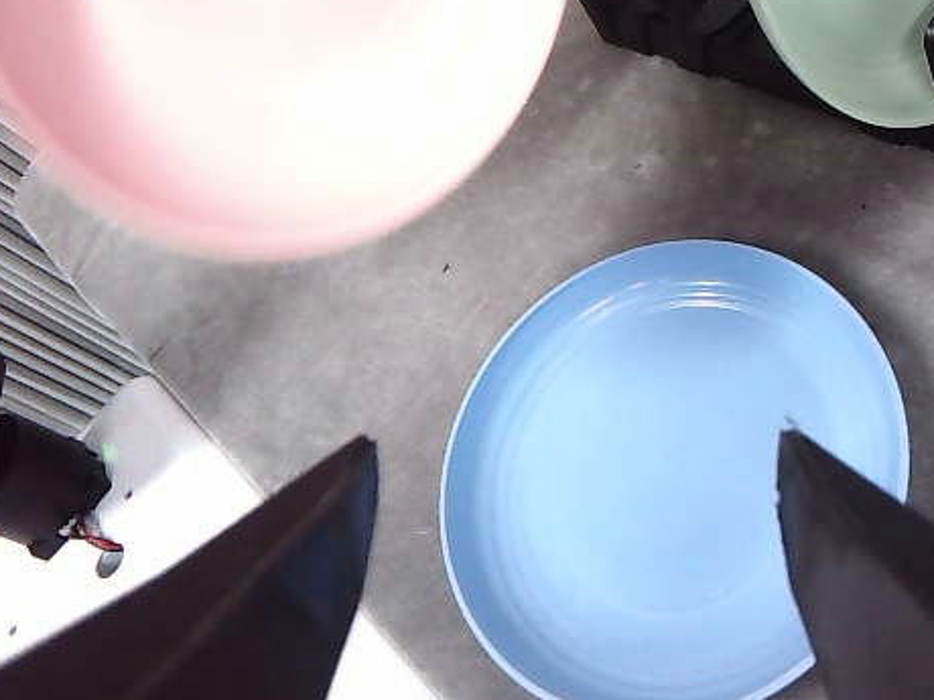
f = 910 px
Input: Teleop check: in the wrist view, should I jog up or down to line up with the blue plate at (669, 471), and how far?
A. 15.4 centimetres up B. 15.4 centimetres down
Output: B
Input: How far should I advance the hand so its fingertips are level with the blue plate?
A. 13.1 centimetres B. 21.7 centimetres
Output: B
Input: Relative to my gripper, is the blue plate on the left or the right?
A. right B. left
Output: A
